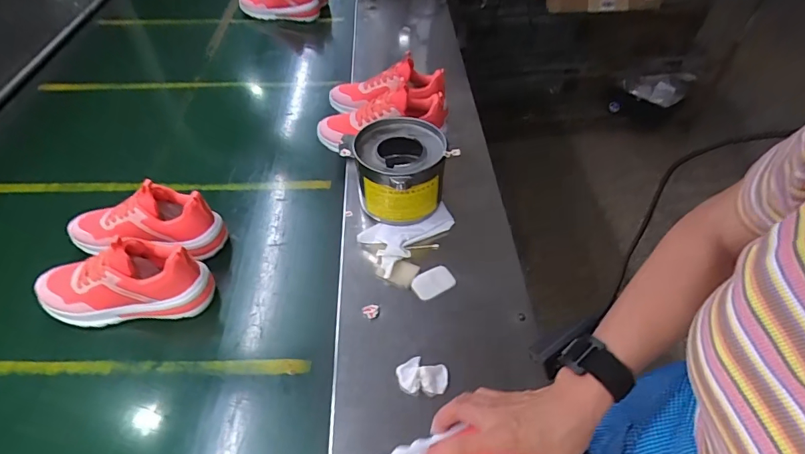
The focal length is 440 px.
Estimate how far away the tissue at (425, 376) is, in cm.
54.7
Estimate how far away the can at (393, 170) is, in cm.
71.8
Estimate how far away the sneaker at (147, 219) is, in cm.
68.9
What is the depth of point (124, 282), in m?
0.572
